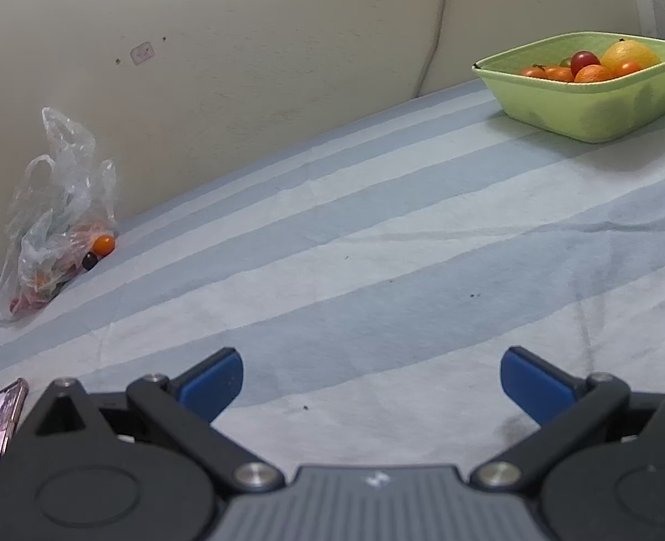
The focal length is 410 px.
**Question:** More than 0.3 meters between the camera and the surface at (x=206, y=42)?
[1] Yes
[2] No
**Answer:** [1] Yes

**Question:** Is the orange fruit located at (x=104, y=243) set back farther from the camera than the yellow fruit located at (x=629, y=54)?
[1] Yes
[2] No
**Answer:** [1] Yes

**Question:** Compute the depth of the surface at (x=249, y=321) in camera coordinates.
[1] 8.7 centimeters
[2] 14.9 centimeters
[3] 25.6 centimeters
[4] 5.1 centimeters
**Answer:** [3] 25.6 centimeters

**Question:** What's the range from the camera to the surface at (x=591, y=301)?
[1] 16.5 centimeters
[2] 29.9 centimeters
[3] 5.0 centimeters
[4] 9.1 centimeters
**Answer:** [1] 16.5 centimeters

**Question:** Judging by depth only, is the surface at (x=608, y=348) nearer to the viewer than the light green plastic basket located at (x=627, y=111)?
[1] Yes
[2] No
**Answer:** [1] Yes

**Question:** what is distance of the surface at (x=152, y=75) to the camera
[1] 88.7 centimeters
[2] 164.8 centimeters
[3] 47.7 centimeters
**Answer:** [3] 47.7 centimeters

